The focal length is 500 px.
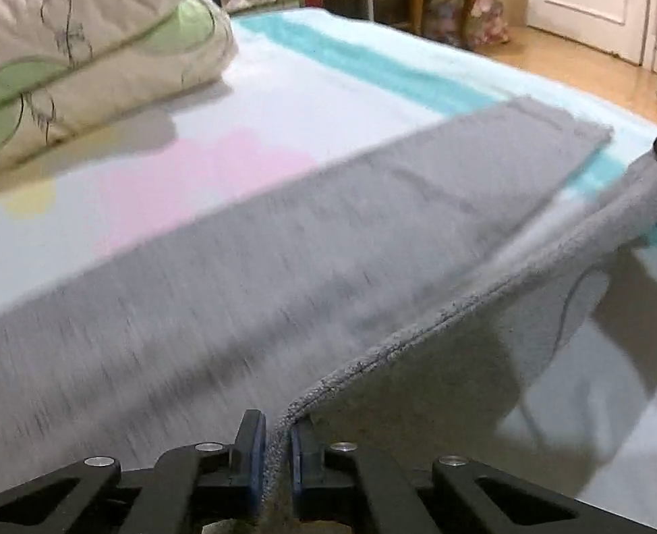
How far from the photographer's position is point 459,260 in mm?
357

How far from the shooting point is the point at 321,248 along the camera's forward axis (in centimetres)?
37.3

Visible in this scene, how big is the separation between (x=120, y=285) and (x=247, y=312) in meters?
0.104

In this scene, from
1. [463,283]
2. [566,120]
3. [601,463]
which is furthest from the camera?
[566,120]

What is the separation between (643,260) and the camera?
342 millimetres

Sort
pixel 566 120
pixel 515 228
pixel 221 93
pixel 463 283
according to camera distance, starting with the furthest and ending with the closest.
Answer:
1. pixel 221 93
2. pixel 566 120
3. pixel 515 228
4. pixel 463 283

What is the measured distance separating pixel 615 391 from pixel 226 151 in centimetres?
43.2

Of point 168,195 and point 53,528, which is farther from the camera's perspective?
point 168,195

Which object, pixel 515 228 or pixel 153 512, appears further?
pixel 515 228

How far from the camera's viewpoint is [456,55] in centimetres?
78.8

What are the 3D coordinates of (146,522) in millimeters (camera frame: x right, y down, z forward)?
(-27, 39, 66)

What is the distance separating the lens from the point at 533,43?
88.23 inches

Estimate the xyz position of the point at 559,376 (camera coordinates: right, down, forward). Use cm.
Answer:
(13.6, 6.1, 26.7)

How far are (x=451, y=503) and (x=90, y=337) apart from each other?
288 millimetres

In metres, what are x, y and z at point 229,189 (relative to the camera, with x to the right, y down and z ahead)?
(-0.091, -0.073, 0.458)

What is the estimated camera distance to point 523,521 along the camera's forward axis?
75 mm

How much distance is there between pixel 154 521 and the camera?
67 millimetres

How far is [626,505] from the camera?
0.209m

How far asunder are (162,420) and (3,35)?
19.90 inches

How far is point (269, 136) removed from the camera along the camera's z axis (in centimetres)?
54.7

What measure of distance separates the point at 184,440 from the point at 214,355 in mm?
60

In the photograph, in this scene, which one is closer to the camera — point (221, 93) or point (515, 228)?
point (515, 228)

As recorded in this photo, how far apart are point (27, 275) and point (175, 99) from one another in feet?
1.277
